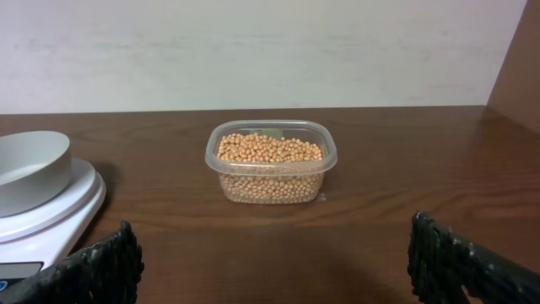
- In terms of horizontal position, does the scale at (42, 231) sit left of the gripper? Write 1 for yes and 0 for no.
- 1
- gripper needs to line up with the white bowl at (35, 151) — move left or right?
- left
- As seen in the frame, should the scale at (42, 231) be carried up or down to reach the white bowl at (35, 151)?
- up
